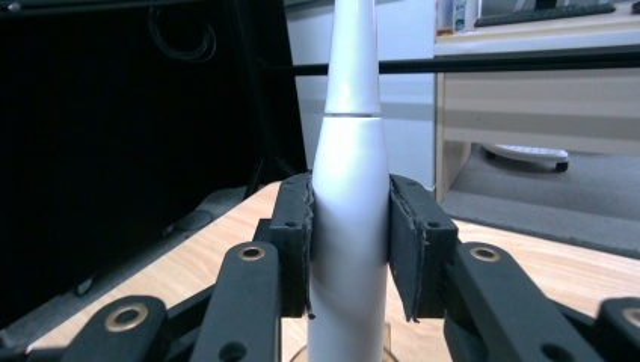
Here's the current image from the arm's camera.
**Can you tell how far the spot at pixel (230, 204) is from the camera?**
165.2 centimetres

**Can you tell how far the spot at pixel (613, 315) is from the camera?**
5.5 centimetres

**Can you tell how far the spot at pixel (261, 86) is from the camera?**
142.2 centimetres

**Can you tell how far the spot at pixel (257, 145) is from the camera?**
155.4 centimetres

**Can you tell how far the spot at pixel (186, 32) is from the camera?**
128.5 centimetres

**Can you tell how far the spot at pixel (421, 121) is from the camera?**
138.0 centimetres

